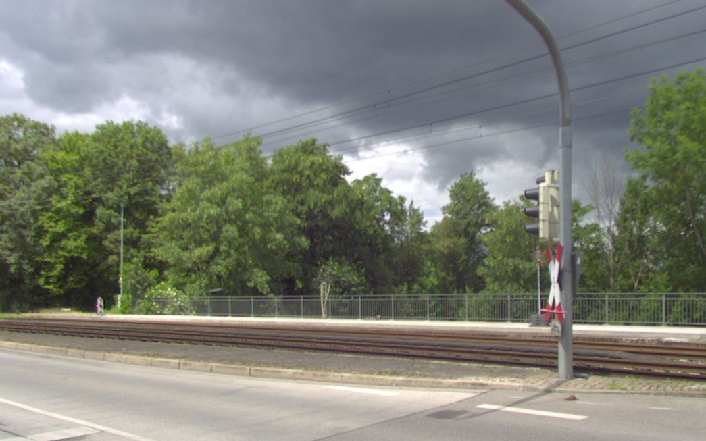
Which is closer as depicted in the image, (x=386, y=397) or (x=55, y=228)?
(x=386, y=397)

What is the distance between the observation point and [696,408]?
8.08m

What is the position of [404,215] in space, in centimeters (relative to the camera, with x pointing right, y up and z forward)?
(516, 48, 6814)

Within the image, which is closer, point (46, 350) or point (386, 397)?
point (386, 397)

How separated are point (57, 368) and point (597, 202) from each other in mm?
23524

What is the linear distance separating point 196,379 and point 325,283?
33443mm

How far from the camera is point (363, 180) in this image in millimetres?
64664

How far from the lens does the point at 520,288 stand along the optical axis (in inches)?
1149

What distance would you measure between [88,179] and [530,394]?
2279 inches

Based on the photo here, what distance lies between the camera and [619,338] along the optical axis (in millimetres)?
17187

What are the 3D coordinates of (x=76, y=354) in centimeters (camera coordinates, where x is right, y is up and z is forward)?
(-728, -343, 1759)

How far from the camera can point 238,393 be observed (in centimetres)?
1046

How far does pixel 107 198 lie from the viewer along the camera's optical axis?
59937mm

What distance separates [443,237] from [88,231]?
1398 inches

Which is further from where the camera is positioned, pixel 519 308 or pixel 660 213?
pixel 660 213

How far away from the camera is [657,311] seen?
88.4ft

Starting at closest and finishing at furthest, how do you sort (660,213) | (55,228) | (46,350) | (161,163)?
(46,350) < (660,213) < (55,228) < (161,163)

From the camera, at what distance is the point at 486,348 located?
15.6 meters

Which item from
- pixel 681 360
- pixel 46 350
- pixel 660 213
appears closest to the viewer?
pixel 681 360

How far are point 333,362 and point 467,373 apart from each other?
3.18 meters

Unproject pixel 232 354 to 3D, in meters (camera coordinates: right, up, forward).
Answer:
(-2.79, -3.04, 15.46)

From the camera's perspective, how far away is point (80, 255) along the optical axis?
60025 millimetres

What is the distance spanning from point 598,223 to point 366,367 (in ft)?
73.0
